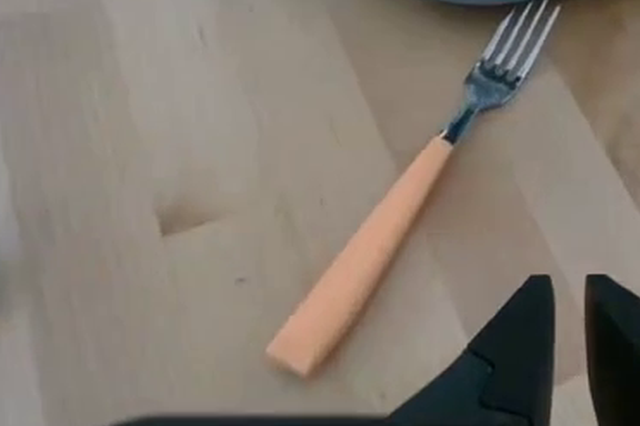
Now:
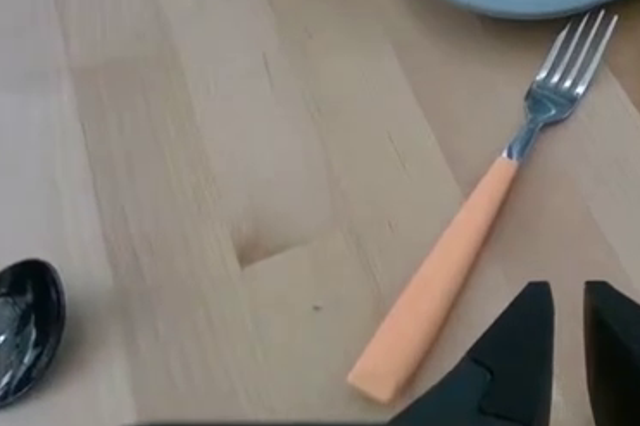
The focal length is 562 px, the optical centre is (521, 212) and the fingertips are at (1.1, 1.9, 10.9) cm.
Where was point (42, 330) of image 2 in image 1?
out of view
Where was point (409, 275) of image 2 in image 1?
[338, 248]
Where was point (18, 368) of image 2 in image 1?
out of view
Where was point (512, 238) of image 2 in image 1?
[444, 217]
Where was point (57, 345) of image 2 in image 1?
out of view
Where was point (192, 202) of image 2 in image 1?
[114, 169]
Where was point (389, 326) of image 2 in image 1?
[315, 298]
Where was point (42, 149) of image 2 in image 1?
out of view
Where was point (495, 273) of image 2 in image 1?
[426, 249]
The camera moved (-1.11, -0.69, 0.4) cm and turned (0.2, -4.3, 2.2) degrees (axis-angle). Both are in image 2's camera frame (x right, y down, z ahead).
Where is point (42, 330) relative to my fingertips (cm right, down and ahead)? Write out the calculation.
In image 1: out of view, so can't triangulate
Depth ~ 19.3 cm
Right of the camera ~ -16.7 cm
Down from the camera ~ 4.1 cm
From the fingertips = (right, down, depth) - fingertips = (-16.7, 4.1, 19.3) - (1.1, 1.9, 10.9) = (-17.8, 2.2, 8.4) cm
Between the fingers? no
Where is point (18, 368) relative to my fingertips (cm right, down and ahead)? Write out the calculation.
In image 1: out of view, so can't triangulate
Depth ~ 19.1 cm
Right of the camera ~ -17.3 cm
Down from the camera ~ 5.4 cm
From the fingertips = (right, down, depth) - fingertips = (-17.3, 5.4, 19.1) - (1.1, 1.9, 10.9) = (-18.4, 3.5, 8.2) cm
Between the fingers? no
